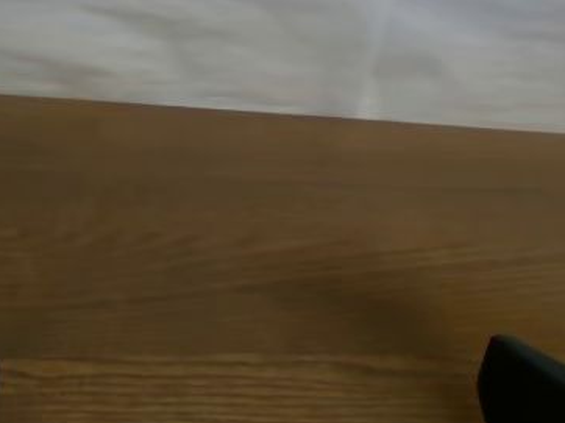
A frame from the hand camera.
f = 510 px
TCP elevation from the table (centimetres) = 17.3
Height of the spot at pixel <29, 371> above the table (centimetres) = 0.0
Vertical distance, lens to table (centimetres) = 25.2
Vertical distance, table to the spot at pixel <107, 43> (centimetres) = 7.2
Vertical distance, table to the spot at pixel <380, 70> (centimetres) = 6.8
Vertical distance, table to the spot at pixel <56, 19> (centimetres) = 9.4
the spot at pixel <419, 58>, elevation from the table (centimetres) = 8.7
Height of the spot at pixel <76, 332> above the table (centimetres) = 0.0
